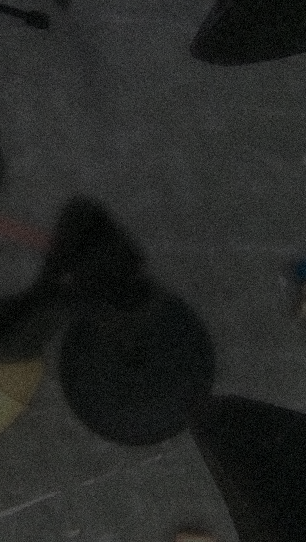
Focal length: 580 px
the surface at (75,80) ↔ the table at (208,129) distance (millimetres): 130
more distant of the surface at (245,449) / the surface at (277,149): surface at (277,149)
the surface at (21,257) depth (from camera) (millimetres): 450
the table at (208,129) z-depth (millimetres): 482
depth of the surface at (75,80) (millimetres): 503
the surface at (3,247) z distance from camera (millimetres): 453
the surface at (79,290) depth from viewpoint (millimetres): 210
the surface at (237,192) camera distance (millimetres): 462
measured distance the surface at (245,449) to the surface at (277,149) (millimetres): 387
